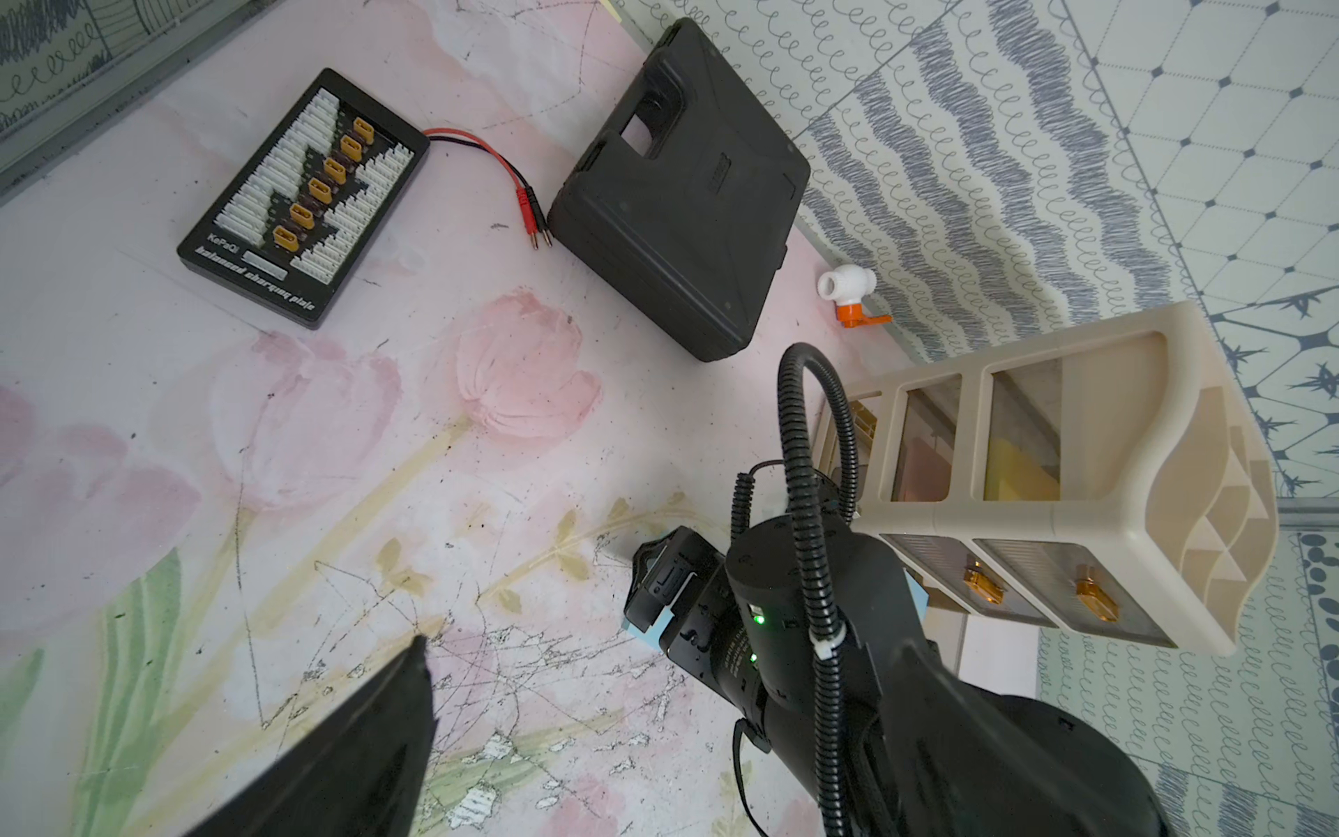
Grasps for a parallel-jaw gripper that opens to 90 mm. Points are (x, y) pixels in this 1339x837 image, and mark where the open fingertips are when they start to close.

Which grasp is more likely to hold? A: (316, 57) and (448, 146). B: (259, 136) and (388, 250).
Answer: B

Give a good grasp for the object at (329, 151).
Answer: [[237, 151], [395, 246]]

